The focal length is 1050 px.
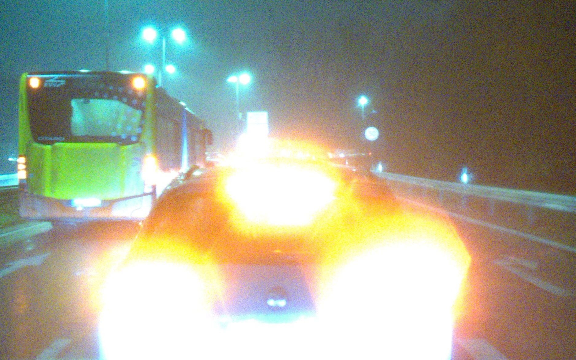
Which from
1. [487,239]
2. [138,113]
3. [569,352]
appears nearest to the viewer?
[569,352]

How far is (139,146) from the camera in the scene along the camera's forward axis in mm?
18635

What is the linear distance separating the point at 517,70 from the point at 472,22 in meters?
11.1

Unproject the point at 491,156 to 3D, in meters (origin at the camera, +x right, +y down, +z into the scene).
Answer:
(9.11, -1.07, 46.84)

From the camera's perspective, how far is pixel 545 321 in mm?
9912

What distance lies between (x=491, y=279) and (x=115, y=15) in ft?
113

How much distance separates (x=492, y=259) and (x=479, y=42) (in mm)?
34271

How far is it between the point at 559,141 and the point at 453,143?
2125cm

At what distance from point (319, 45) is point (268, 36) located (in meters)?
0.24

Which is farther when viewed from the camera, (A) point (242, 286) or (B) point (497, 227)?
(B) point (497, 227)

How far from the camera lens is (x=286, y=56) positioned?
4689 millimetres

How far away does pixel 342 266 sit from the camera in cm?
475

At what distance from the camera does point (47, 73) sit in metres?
18.5

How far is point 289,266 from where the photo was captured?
185 inches

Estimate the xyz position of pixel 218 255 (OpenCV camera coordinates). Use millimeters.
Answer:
(-318, 342, 4761)

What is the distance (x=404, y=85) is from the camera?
248 feet

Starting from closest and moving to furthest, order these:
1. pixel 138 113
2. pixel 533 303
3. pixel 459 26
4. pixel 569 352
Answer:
pixel 569 352 < pixel 533 303 < pixel 138 113 < pixel 459 26

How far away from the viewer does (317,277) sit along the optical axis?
4706 mm

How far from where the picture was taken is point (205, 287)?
469cm

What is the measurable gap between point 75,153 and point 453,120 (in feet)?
144

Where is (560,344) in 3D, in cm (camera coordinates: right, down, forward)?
(228, 136, 874)

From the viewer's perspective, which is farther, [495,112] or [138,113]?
[495,112]

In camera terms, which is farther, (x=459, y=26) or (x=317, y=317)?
(x=459, y=26)
